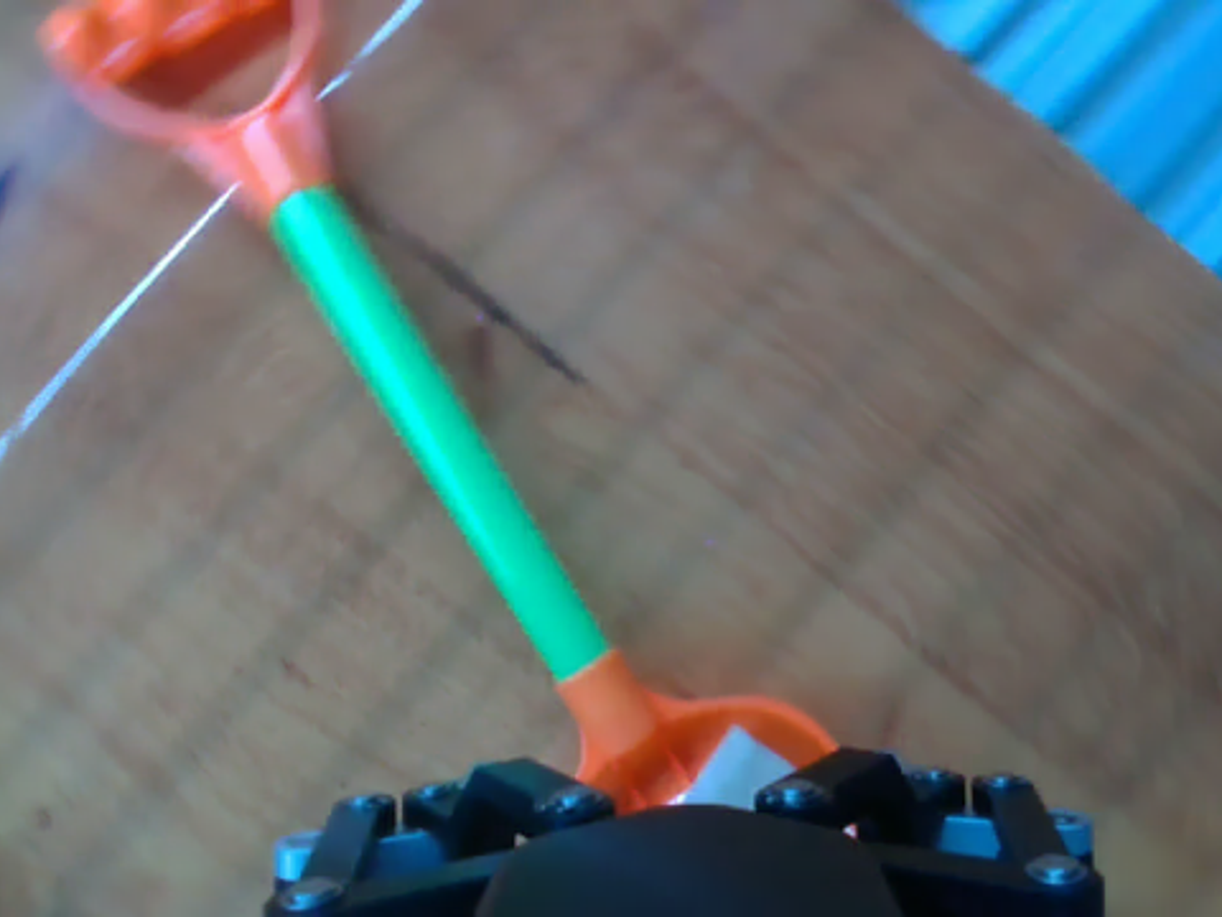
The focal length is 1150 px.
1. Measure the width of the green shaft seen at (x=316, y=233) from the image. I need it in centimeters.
Maybe 2.1cm.
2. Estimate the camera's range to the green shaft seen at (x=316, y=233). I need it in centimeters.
Somewhere near 35.4cm.
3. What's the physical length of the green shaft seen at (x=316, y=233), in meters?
0.169m.
